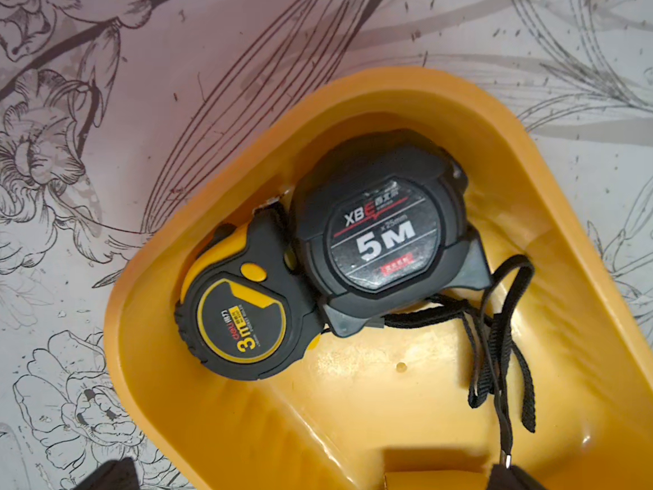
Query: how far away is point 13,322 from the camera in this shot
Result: Approximately 0.206 m
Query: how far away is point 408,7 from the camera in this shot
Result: Approximately 0.163 m
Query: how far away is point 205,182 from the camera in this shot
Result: Approximately 0.184 m
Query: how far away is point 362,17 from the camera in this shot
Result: Approximately 0.165 m
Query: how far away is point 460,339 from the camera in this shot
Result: Approximately 0.193 m
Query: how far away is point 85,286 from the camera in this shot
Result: Approximately 0.199 m
